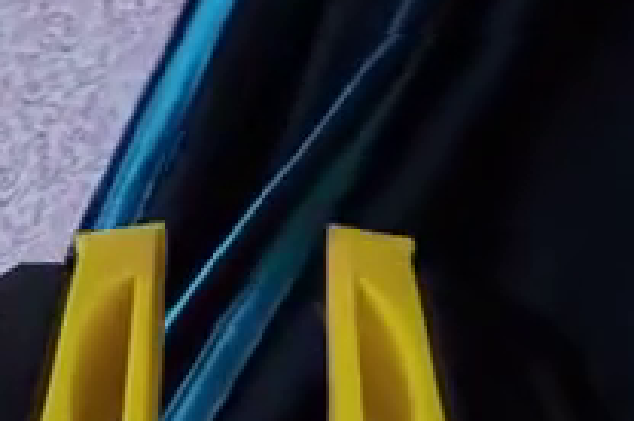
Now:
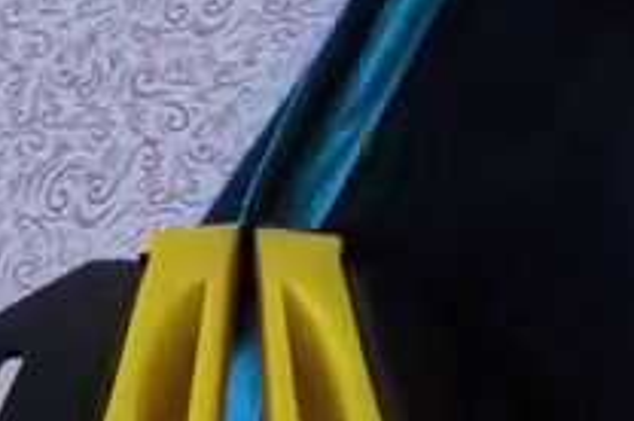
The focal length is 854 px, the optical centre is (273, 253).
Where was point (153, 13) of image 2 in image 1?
[30, 43]
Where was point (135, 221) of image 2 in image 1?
[35, 197]
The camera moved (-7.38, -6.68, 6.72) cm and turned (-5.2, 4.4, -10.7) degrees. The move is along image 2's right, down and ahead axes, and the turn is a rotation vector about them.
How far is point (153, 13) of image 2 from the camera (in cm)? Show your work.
Same point in image 1: (30, 43)
Lens distortion: too large to triangulate
Estimated depth ~ 28.6 cm
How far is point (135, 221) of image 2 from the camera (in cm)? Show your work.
Same point in image 1: (35, 197)
Lens distortion: small
With the camera's turn undone = (35, 197) rotated by (5.2, -4.4, 10.7) degrees = (-18, 65)
Shift in y = 65 - 221 = -156 px
Pixels from centre = 65 - 253 = -188 px
Depth = (focal length * move down - pixels from centre * move ahead) / shift = (854 * (-6.68) - (-188) * 6.72) / (-156) = (-5704.72 - (-1263.36)) / (-156) = -4441.36 / (-156) = 28.5 cm
